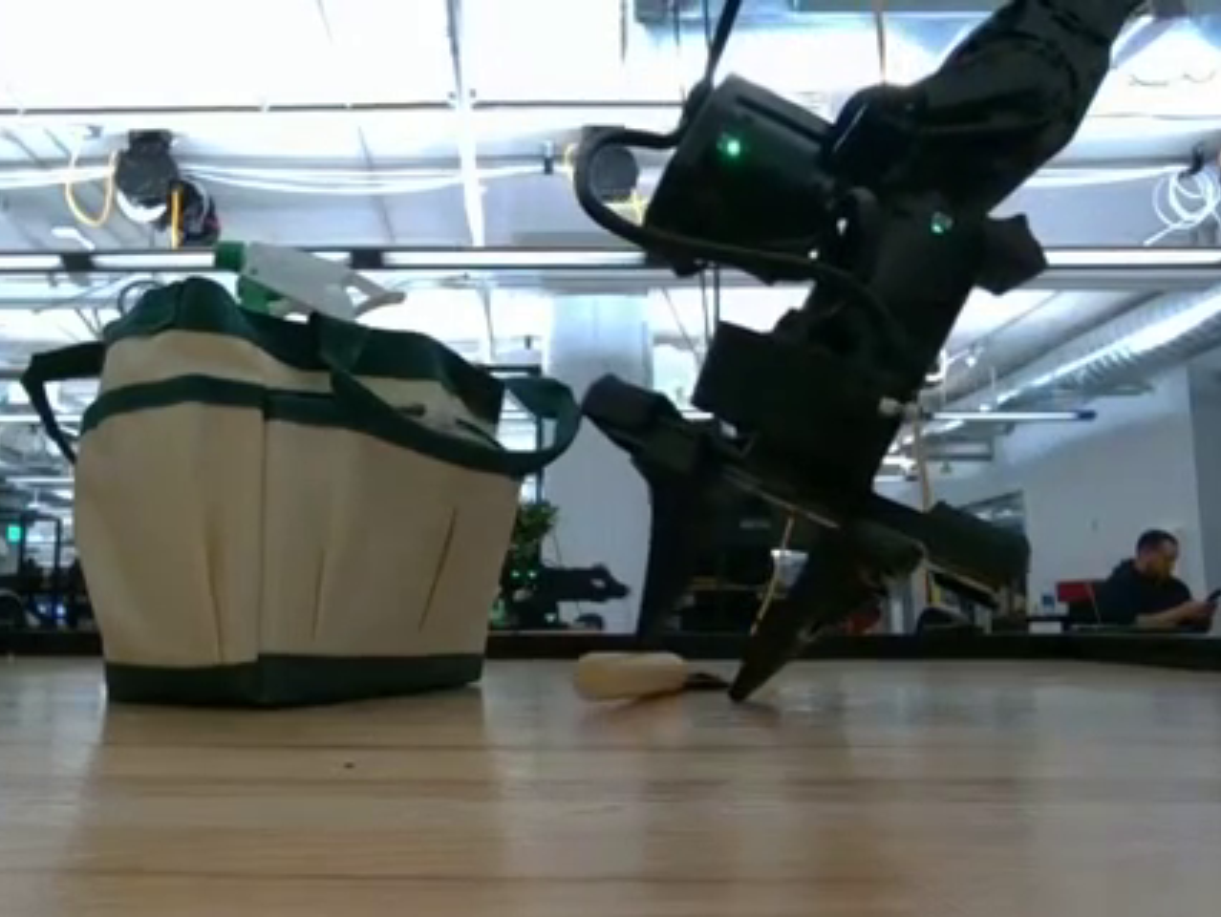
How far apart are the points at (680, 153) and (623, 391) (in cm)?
9.4
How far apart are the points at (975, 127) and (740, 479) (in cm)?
15.5
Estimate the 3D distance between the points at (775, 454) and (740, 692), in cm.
10.0
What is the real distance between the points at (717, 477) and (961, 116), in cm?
16.1
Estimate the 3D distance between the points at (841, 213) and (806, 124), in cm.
3.9
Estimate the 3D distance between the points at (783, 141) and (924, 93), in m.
0.05
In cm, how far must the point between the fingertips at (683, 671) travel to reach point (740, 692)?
2.6
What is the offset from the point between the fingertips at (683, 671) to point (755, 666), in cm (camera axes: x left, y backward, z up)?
-2.3, 2.0, 0.5
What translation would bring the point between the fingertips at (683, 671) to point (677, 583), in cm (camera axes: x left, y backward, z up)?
-0.1, -2.0, 3.4
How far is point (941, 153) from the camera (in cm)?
36.2
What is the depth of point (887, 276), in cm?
35.3
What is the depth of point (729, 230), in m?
0.37
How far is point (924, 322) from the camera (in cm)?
35.3
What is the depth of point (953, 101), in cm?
34.2
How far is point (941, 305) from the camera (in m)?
0.35
